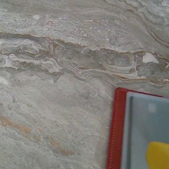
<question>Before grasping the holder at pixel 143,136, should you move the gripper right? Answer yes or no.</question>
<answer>Yes.</answer>
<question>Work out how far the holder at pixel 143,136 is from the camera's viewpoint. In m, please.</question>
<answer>0.17</answer>
